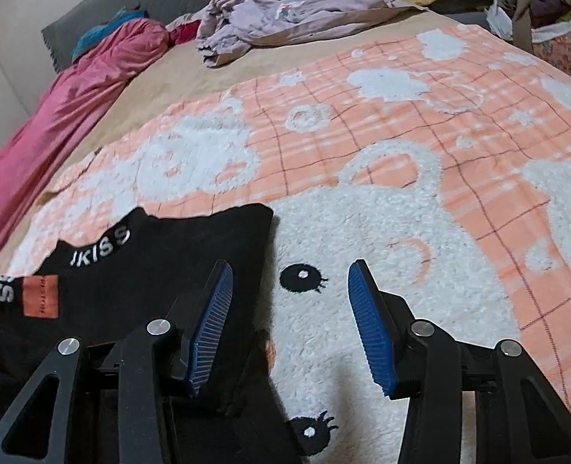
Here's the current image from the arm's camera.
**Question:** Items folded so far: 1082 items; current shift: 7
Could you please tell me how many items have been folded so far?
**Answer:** So far, 1082 items have been folded.

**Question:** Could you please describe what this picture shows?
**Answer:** A dark gripper with two fingers is held over a bed with a patterned orange and white cover, with a black cloth item on the left and other fabrics along the far edge.

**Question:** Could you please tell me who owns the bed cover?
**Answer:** Sorry, the photo can't tell.

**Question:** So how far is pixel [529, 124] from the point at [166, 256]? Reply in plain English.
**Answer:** That's roughly 15.1 inches.

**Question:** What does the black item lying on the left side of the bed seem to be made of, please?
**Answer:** It seems to be made of fabric.

